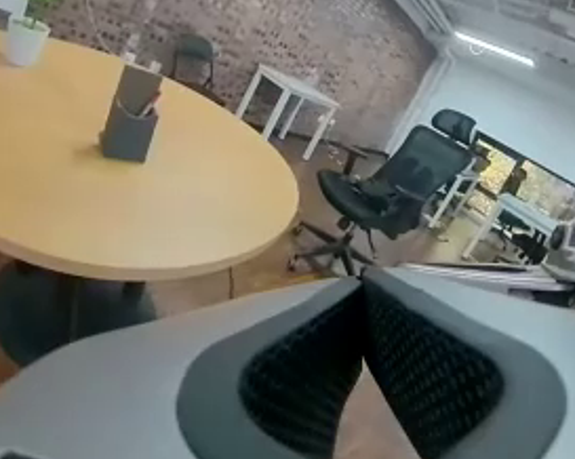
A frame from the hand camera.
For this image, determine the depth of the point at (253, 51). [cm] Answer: approximately 286.2 cm
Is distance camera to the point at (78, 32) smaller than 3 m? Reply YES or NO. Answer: YES
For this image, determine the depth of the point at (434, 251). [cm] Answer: approximately 289.5 cm
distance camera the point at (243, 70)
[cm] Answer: approximately 294.8 cm
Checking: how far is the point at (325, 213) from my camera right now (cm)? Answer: approximately 252.7 cm
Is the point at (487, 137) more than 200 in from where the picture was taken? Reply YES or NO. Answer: NO
